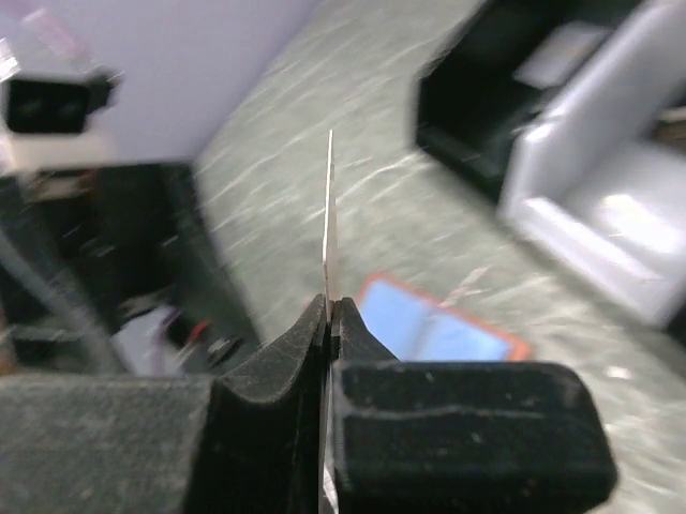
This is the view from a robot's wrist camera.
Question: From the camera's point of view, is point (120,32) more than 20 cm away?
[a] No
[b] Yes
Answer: [b] Yes

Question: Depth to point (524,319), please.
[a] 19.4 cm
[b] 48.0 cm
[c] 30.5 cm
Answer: [c] 30.5 cm

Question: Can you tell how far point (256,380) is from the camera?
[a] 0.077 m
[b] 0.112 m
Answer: [a] 0.077 m

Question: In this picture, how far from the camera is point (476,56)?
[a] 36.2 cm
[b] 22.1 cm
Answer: [a] 36.2 cm

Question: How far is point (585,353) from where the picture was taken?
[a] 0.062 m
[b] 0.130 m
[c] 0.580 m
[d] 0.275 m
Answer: [d] 0.275 m

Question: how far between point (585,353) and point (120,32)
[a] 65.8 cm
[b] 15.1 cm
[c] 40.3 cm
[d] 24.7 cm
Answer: [a] 65.8 cm

